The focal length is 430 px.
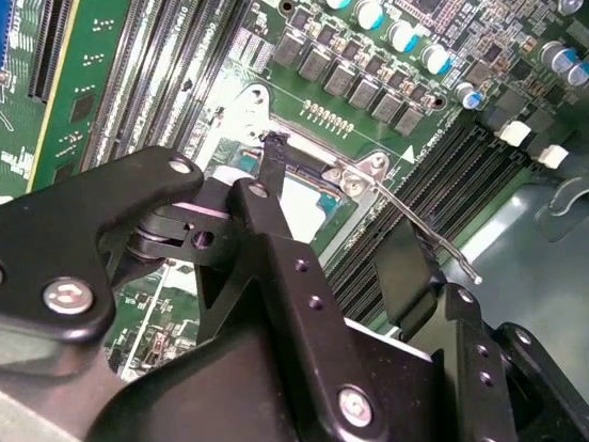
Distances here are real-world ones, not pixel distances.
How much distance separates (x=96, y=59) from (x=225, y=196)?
0.068m

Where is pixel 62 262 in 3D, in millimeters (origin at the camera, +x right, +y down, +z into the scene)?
(-35, 6, 64)

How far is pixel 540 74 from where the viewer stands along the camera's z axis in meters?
0.154

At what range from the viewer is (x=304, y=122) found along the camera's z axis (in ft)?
0.542

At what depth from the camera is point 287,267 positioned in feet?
0.269

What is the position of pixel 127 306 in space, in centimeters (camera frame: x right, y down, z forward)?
(-8.9, 4.6, 22.6)

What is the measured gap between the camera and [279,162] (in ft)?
0.439

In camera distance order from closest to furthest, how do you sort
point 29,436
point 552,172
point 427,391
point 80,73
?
1. point 29,436
2. point 427,391
3. point 80,73
4. point 552,172

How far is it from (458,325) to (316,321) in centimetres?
4.0

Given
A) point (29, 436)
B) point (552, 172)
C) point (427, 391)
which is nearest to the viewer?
point (29, 436)

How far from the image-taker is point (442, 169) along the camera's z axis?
0.177m

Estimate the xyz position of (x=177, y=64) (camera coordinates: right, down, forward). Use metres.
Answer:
(-0.041, -0.055, 0.151)

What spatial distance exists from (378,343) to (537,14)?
12.9cm

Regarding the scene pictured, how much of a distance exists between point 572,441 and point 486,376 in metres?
0.023

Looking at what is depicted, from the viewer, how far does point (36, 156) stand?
0.451ft

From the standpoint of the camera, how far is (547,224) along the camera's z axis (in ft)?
0.552

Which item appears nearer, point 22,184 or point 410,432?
point 410,432

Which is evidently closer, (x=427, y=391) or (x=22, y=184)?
(x=427, y=391)

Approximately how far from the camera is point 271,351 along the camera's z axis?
0.237ft

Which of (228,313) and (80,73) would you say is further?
(80,73)

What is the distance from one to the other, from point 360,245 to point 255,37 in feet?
0.332

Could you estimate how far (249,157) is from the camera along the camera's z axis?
0.169 meters

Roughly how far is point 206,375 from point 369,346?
1.40 inches
